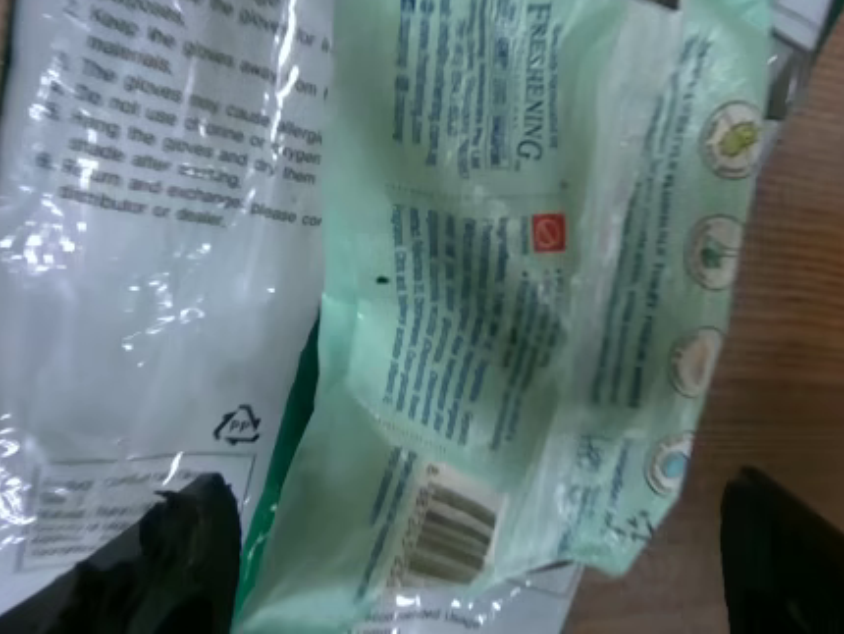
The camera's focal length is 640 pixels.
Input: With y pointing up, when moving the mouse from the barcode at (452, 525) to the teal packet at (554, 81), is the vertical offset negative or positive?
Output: positive
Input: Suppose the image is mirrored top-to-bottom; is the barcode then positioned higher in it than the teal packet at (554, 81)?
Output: yes
